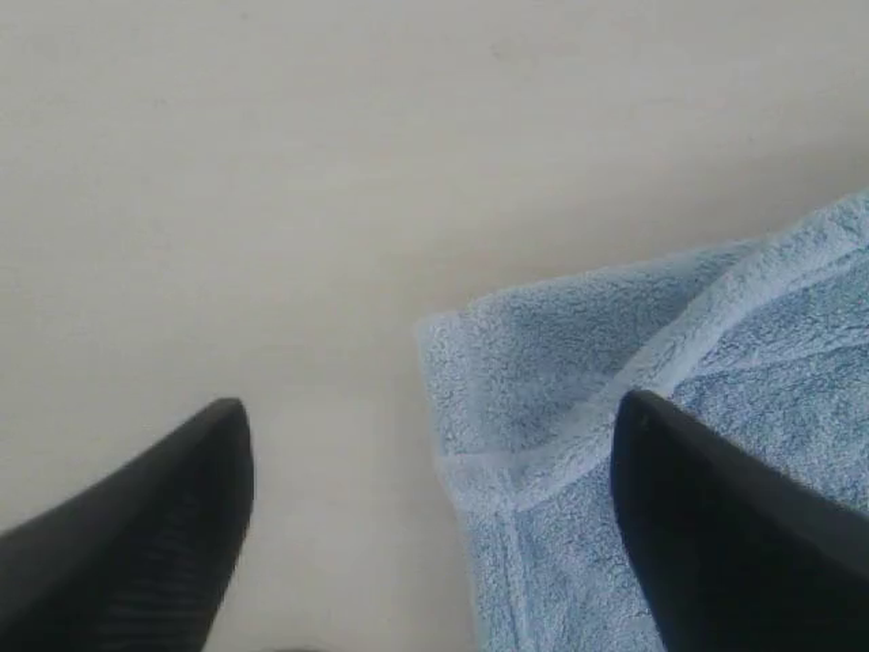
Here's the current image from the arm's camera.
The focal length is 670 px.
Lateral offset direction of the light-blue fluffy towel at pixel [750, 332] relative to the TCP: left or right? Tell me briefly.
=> Right, no doubt.
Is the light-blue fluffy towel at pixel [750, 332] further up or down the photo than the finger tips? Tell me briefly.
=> The light-blue fluffy towel at pixel [750, 332] is further up in the photo.
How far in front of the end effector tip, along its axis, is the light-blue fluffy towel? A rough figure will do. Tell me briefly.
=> Roughly 13 cm ahead of the tips.
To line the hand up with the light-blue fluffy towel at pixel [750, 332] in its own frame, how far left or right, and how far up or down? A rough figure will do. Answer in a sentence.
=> Move 11 cm right and 3 cm down.
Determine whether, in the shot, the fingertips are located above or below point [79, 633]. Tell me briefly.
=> In the shot, the fingertips are above point [79, 633].
